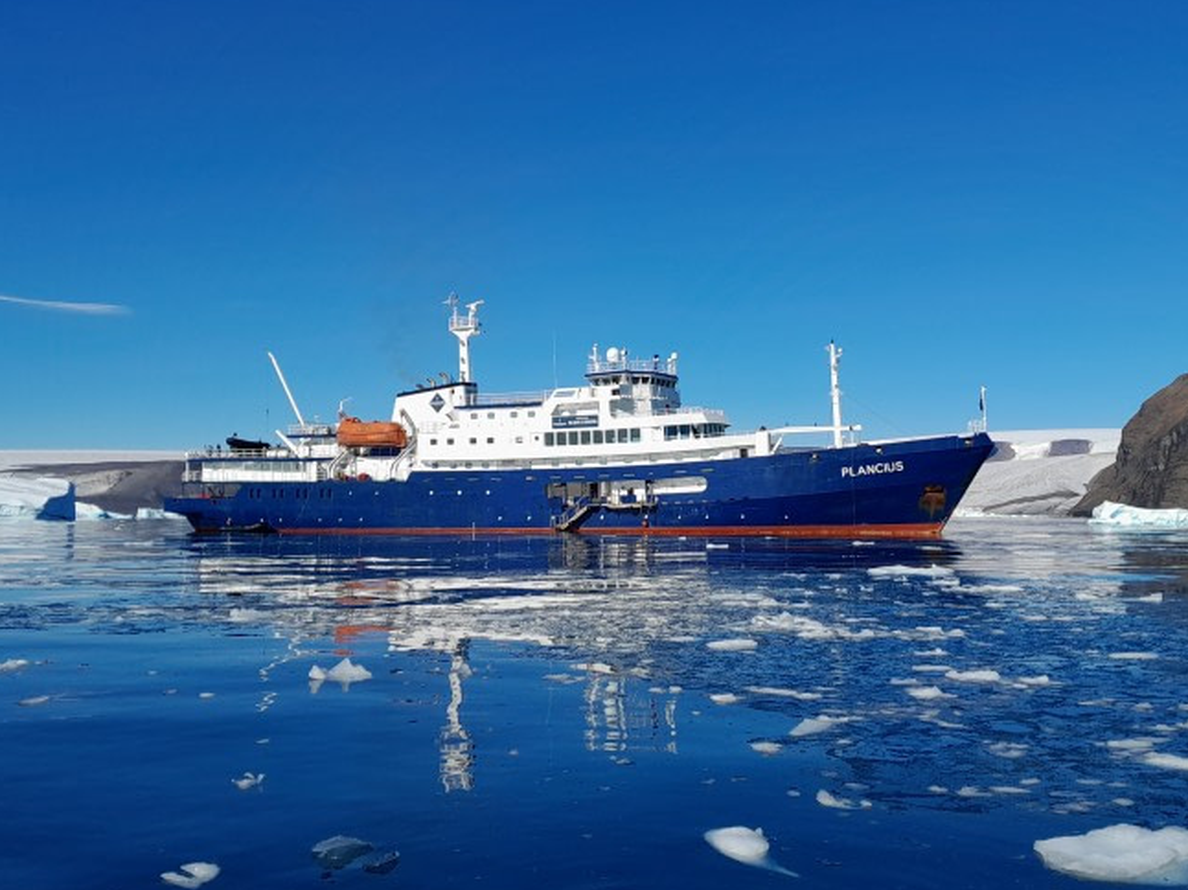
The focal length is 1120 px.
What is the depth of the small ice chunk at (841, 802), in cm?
672.3
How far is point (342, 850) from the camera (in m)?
5.650
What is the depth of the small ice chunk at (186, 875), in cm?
531.2
